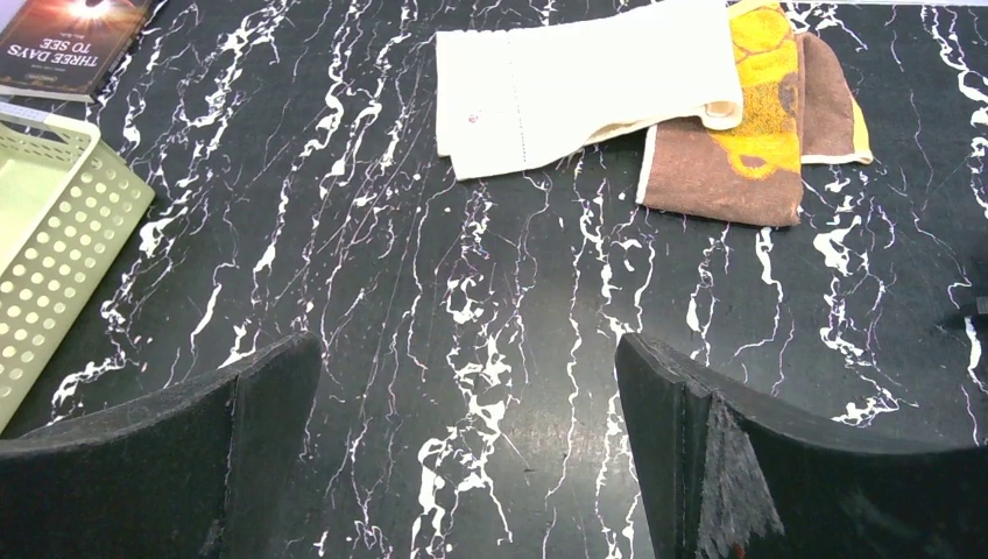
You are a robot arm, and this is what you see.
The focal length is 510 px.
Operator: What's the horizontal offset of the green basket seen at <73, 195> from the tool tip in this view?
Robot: 33.3 cm to the left.
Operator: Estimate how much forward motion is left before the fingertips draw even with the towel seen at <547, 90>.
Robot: About 36.7 cm.
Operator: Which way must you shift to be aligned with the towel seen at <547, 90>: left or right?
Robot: Right.
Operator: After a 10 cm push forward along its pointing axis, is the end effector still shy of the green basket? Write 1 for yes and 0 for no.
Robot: 1
